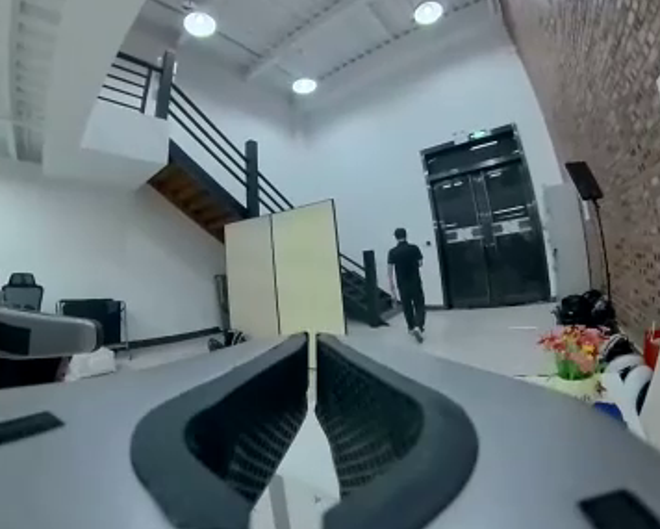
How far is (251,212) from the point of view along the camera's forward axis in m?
4.225

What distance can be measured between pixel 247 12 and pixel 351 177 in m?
4.209

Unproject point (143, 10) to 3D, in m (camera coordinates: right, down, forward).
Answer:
(-3.523, -4.556, 3.181)

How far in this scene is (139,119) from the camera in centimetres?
263.4

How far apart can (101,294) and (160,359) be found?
1.282 meters

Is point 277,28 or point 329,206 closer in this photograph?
point 329,206

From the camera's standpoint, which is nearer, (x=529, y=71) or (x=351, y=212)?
(x=529, y=71)

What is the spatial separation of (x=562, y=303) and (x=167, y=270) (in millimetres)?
5581

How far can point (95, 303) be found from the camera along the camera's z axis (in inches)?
119.92

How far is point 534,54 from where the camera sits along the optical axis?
2.854 m

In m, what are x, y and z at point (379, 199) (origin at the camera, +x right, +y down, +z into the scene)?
(1.089, -1.395, 5.957)

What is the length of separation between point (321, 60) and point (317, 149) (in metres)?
2.252

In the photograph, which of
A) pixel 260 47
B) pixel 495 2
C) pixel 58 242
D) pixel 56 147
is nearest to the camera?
pixel 56 147

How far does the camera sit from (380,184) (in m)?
5.894

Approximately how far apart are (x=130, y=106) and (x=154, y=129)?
64.4 centimetres

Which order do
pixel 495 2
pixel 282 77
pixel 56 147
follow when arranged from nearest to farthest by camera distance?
pixel 56 147 → pixel 495 2 → pixel 282 77

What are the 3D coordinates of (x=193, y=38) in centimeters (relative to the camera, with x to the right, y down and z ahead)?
(-283.9, -454.7, 415.4)

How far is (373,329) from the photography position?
4632 millimetres

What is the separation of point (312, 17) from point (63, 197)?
18.105 feet

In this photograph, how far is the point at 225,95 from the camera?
5.002m

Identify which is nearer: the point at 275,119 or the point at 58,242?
the point at 58,242

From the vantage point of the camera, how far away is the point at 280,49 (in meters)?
4.759

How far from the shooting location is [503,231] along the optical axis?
4703 mm
